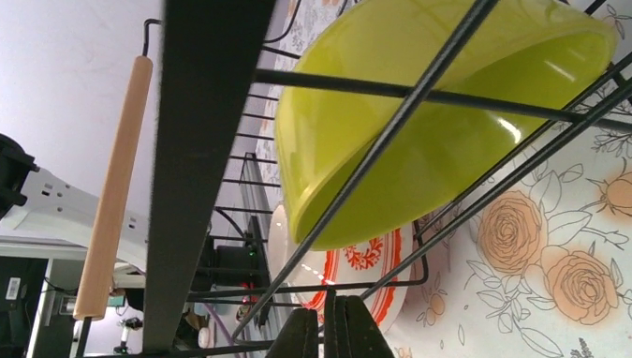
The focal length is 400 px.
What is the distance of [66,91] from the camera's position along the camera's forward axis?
717mm

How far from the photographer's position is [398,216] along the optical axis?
18.6cm

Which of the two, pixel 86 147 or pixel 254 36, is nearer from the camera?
pixel 254 36

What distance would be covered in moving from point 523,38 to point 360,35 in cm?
3.8

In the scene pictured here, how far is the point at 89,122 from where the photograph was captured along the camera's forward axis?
0.755 metres

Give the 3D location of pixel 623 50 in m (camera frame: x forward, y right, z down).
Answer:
(0.151, 0.115, -0.048)

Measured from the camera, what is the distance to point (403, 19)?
10.2cm

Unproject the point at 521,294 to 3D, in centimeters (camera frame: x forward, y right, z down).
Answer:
(17.8, 9.2, 5.1)

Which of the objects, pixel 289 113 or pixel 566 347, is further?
pixel 566 347

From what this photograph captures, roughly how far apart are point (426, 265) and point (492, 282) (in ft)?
0.168

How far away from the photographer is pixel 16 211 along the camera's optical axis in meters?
0.424

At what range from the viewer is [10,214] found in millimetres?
425

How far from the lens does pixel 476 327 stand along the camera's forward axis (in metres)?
0.200

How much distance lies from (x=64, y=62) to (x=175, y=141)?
76.8 cm

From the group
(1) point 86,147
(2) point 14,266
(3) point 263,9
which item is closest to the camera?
(3) point 263,9

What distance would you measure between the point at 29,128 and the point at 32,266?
15.38 inches

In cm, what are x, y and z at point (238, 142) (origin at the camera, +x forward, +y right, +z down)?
(85.6, -16.5, -7.6)

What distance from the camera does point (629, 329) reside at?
13.6cm

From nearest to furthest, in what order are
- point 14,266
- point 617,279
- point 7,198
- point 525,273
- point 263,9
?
point 263,9, point 617,279, point 525,273, point 7,198, point 14,266

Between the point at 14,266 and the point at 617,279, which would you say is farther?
the point at 14,266

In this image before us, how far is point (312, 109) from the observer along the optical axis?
10.9 cm

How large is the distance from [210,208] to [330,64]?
48 millimetres
